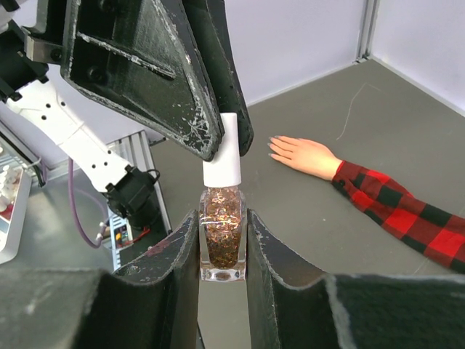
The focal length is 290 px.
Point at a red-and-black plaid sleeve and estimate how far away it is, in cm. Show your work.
Pixel: (433, 232)
Endpoints: (393, 235), (414, 197)
Apparent size = √((414 − 393)² + (235 − 197)²) = 43 px
Physical size ≈ 7.4 cm
Depth = focal length × physical size ÷ apparent size = 290 × 7.4 ÷ 43 = 49.9 cm
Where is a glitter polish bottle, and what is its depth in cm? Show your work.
Pixel: (223, 210)
Endpoints: (223, 113), (223, 281)
Apparent size = 281 − 113 = 168 px
Physical size ≈ 7.1 cm
Depth = focal length × physical size ÷ apparent size = 290 × 7.1 ÷ 168 = 12.3 cm
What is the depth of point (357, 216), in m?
0.538
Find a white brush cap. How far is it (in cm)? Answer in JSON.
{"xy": [221, 172], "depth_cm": 11.9}
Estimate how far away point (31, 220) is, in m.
0.685
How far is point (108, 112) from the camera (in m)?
0.753
